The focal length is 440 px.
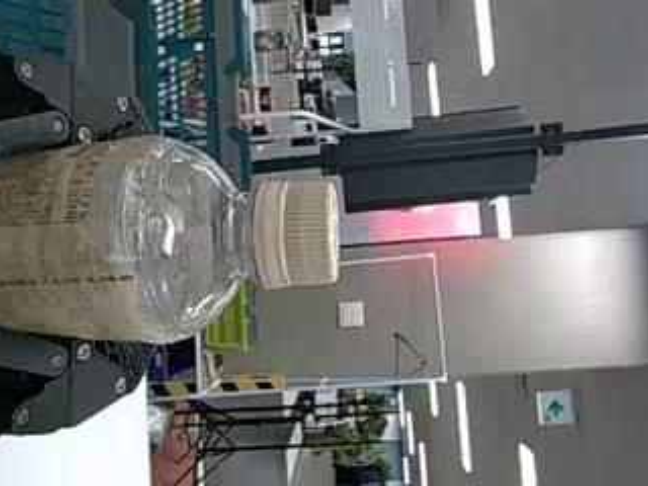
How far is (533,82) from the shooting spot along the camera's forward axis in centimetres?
336.9

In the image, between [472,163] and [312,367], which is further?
[312,367]

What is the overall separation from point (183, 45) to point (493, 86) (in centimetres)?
408.7

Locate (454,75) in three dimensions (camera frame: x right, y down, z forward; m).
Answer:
(1.527, -1.958, 5.143)

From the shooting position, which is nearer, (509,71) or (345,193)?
(345,193)

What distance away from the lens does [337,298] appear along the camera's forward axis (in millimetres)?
2280

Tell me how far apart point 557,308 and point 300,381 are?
133.0cm

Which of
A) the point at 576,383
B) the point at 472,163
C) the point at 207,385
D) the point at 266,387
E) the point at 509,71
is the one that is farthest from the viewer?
the point at 509,71

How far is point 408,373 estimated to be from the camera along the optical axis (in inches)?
86.76

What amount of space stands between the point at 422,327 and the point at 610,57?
6.219 ft

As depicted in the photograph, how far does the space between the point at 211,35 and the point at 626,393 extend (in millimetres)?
2784

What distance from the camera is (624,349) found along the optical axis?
7.054ft

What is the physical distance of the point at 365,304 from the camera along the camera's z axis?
7.429 feet

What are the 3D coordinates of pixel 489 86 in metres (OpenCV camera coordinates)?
(1.574, -1.500, 4.195)

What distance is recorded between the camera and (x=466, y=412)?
14.294 feet

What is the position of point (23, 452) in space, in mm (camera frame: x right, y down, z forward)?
(-358, 249, 514)

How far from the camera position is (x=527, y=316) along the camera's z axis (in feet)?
7.215

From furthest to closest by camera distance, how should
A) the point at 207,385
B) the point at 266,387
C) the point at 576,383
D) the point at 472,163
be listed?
the point at 576,383 > the point at 266,387 > the point at 207,385 > the point at 472,163

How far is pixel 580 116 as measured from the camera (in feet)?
9.166

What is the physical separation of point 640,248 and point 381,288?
4.282 feet

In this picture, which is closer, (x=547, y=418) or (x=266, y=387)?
(x=266, y=387)

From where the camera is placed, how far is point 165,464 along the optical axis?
8.503ft

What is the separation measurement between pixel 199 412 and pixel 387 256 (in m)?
1.565
